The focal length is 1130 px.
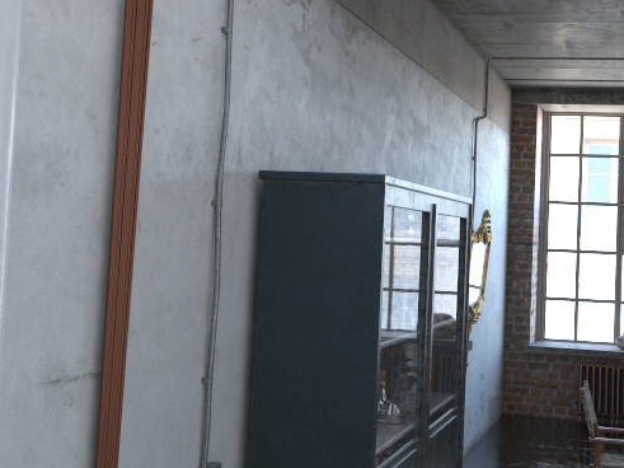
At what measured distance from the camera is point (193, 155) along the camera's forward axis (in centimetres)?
434

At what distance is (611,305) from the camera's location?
13.8 meters

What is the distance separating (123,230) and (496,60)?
27.2 feet

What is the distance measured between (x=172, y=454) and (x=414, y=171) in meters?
4.29

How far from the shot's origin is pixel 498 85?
40.2 ft

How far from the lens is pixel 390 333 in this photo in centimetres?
516

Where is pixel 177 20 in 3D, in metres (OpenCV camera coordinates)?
(-0.49, -0.78, 4.13)

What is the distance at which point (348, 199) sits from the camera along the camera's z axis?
4.83 meters

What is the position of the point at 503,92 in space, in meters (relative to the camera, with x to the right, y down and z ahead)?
(2.19, -1.61, 12.66)

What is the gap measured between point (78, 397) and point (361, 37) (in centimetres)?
358

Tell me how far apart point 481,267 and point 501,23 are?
8.52ft

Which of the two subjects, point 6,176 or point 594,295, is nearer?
point 6,176

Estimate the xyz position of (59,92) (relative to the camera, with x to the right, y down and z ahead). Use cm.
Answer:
(-75, -42, 337)

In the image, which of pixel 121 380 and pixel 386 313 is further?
pixel 386 313

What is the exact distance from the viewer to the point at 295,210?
4.90 meters

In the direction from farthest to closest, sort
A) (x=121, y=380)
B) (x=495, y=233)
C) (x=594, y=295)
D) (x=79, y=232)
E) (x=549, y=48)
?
1. (x=594, y=295)
2. (x=495, y=233)
3. (x=549, y=48)
4. (x=121, y=380)
5. (x=79, y=232)

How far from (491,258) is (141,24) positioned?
28.9 feet

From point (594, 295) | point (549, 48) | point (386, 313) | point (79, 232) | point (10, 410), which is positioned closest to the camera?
point (10, 410)

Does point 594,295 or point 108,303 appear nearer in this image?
point 108,303

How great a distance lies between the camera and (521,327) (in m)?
13.4

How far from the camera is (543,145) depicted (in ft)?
45.9

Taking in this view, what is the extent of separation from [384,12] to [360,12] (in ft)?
1.96

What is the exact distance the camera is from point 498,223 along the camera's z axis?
1264 centimetres
